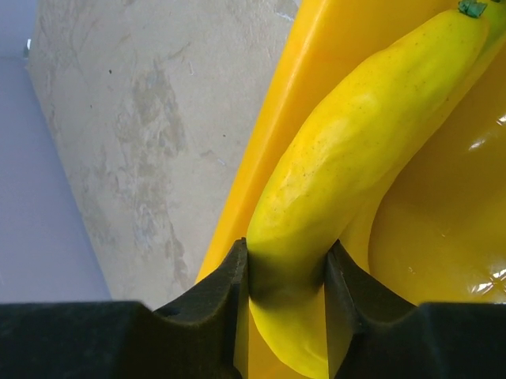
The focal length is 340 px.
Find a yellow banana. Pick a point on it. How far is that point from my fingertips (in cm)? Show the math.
Where the fingertips would meet: pixel (289, 254), depth: about 14.8 cm
Yellow banana: pixel (360, 136), depth: about 9.9 cm
Forward = object depth - fingertip depth = 9.9 - 14.8 = -4.9 cm
Right of the fingertips: about 2.1 cm
Down from the fingertips: about -4.3 cm
Distance = sqrt(forward^2 + right^2 + down^2) = sqrt((-4.9)^2 + 2.1^2 + (-4.3)^2) = 6.8 cm
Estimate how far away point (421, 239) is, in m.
0.164
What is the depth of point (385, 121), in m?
0.097
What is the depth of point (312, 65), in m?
0.113
